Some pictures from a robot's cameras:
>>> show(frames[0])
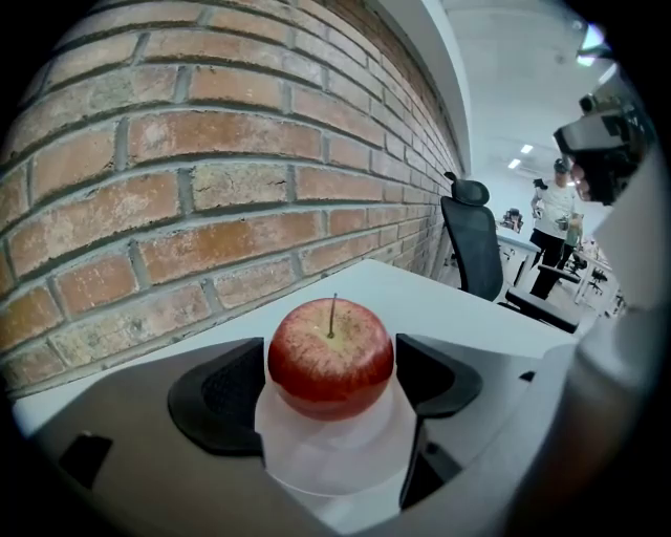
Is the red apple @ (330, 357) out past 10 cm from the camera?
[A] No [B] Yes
A
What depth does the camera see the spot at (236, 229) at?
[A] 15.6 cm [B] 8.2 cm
A
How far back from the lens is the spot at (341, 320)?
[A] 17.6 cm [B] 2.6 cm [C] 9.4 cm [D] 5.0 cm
C
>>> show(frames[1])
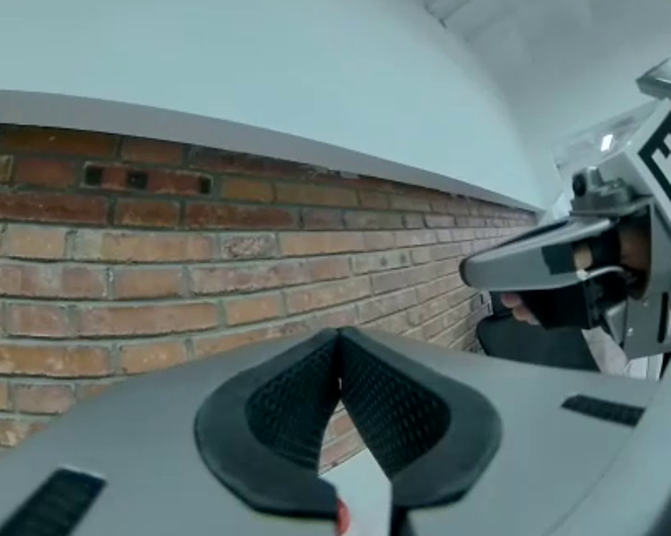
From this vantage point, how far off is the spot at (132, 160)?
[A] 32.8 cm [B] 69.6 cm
A
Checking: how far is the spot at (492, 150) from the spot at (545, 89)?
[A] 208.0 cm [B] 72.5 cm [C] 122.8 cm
A
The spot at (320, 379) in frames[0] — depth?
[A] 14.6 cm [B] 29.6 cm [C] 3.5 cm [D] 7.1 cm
D
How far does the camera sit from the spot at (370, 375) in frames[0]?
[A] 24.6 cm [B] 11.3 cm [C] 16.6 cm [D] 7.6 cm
D
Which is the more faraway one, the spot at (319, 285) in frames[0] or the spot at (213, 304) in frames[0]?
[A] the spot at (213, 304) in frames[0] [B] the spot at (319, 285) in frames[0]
B
